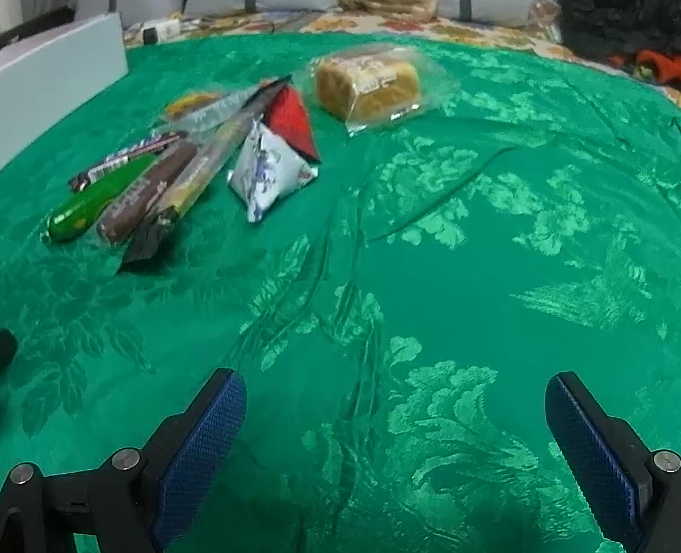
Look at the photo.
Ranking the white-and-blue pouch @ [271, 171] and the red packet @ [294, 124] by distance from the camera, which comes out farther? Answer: red packet
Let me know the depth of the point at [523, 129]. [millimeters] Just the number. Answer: 324
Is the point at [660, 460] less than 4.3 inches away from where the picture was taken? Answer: Yes.
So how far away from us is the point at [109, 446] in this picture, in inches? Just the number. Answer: 5.5
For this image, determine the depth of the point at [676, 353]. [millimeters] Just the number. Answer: 158
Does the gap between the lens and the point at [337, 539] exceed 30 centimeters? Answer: No.
